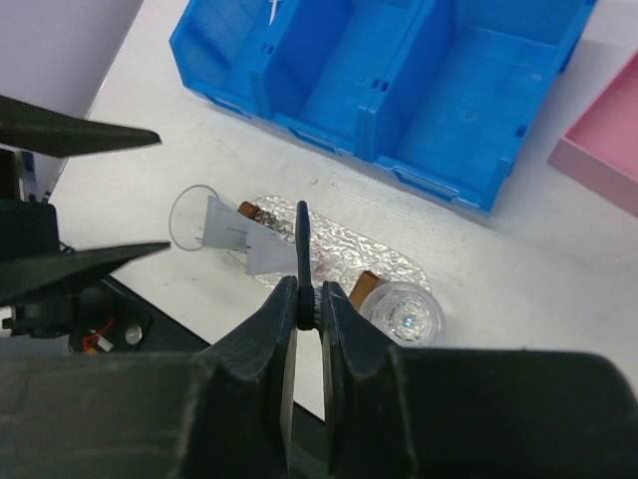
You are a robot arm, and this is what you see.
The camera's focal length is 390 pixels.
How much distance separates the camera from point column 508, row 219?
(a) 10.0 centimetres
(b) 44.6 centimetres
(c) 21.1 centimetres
(b) 44.6 centimetres
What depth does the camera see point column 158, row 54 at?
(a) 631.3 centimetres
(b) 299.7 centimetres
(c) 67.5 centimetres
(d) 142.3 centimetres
(c) 67.5 centimetres
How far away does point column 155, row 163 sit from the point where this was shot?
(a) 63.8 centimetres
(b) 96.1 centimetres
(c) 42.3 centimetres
(a) 63.8 centimetres
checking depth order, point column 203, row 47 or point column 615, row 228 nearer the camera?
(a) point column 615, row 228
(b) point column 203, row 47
(a) point column 615, row 228
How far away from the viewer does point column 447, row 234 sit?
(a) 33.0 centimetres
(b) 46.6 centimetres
(b) 46.6 centimetres
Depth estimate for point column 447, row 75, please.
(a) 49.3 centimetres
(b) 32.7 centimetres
(a) 49.3 centimetres
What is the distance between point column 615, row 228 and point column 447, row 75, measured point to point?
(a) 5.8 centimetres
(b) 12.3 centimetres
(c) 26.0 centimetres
(c) 26.0 centimetres
